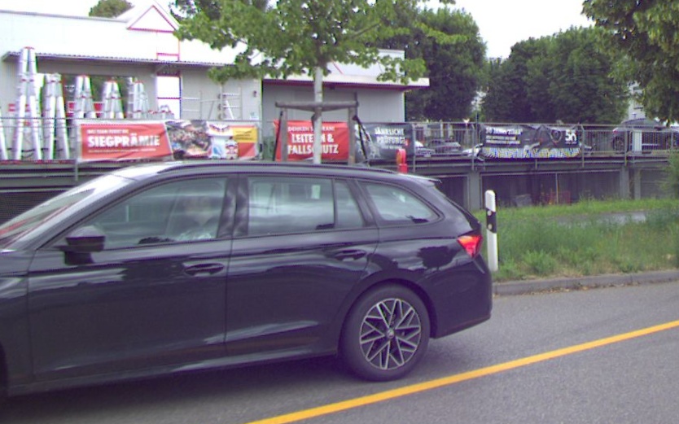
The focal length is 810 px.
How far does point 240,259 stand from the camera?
517 centimetres

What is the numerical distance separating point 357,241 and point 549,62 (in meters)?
68.7

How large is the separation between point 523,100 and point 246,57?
2647 inches

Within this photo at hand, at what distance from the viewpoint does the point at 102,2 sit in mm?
58427

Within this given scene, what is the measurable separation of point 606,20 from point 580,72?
5003cm

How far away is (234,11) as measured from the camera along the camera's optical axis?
371 inches

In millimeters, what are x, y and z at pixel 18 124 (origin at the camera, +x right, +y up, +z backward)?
(-6335, 1718, -17238)

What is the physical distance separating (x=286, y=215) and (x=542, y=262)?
4950mm

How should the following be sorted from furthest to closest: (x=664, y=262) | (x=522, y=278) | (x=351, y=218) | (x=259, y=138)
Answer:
1. (x=259, y=138)
2. (x=664, y=262)
3. (x=522, y=278)
4. (x=351, y=218)

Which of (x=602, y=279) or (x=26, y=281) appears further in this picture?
(x=602, y=279)

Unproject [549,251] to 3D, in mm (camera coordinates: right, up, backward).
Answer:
(2658, -495, -10003)

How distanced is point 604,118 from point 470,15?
15.5 meters

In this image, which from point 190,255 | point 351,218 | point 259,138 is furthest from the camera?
point 259,138

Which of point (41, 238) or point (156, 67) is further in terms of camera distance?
point (156, 67)

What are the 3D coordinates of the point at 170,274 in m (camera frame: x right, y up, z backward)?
(-0.97, -0.35, -5.01)

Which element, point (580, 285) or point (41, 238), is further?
point (580, 285)

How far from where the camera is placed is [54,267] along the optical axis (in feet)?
15.9

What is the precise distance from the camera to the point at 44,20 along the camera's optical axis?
36774mm

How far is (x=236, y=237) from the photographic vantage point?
527cm

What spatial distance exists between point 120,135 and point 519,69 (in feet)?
199

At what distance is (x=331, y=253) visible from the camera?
5414 mm

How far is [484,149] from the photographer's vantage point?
891 inches

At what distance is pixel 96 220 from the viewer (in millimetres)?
5037
